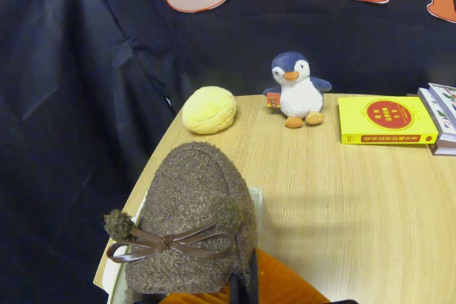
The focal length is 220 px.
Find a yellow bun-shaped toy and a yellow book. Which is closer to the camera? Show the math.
Yellow bun-shaped toy: pixel (211, 104), depth ~ 59.0 cm
Yellow book: pixel (384, 120), depth ~ 47.8 cm
Depths: 47.8 < 59.0
Closer to the camera: yellow book
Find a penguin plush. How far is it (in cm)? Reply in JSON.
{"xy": [300, 87], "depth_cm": 54.2}
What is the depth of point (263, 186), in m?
0.493
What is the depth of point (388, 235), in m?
0.341
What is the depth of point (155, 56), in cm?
84.7
